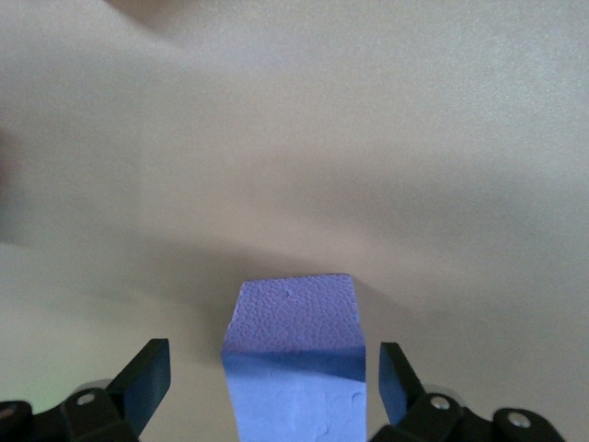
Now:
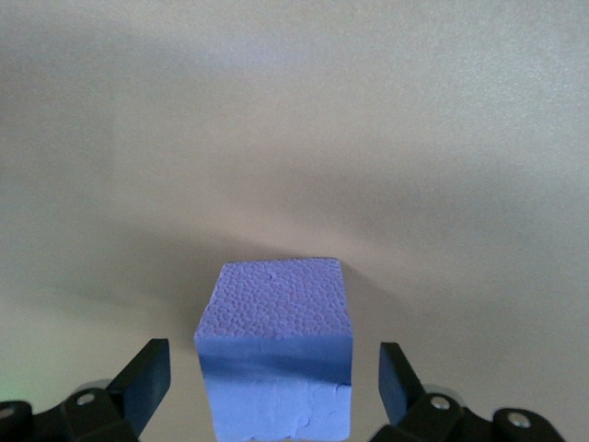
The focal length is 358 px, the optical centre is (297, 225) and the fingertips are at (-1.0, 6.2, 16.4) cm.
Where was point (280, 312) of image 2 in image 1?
[297, 327]
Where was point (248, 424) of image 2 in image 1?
[271, 433]
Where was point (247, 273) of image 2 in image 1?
[265, 291]
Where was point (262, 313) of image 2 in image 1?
[281, 329]
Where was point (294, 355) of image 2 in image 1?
[312, 368]
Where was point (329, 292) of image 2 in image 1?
[342, 307]
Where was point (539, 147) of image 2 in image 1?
[540, 148]
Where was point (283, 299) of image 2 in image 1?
[300, 315]
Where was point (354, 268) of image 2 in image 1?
[366, 283]
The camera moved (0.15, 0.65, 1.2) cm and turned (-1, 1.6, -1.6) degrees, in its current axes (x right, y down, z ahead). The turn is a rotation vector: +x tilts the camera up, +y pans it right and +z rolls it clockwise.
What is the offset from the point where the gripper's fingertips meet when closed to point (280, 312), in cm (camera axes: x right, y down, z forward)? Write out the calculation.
In image 1: (297, 327)
Lens distortion: small
Without the rotation = (297, 327) rotated by (1, -1.6, 1.6) degrees = (284, 320)
Shift in y = 320 - 312 = 8 px, too small to triangulate
Estimated depth ≈ 14.5 cm
Right of the camera = (x - centre x) × depth / focal length = (280 - 297) × 14.5 / 358 = -0.7 cm
Down from the camera = (y - centre y) × depth / focal length = (312 - 225) × 14.5 / 358 = 3.5 cm
Offset = (right, down, depth) - fingertips = (-0.7, 3.5, 14.5) - (-1.0, 6.2, 16.4) = (0.3, -2.7, -1.9) cm
Would the fingertips close on that exact spot? no
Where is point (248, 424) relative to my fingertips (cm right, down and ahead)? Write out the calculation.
In image 1: (271, 433)
Lens distortion: small
Without the rotation = (271, 433) rotated by (1, -1.6, 1.6) degrees = (256, 424)
Shift in x = 256 - 248 = 8 px, too small to triangulate
Estimated depth ≈ 14.9 cm
Right of the camera = (x - centre x) × depth / focal length = (248 - 297) × 14.9 / 358 = -2.0 cm
Down from the camera = (y - centre y) × depth / focal length = (424 - 225) × 14.9 / 358 = 8.3 cm
Offset = (right, down, depth) - fingertips = (-2.0, 8.3, 14.9) - (-1.0, 6.2, 16.4) = (-1.0, 2.1, -1.5) cm
Would the fingertips close on that exact spot? no
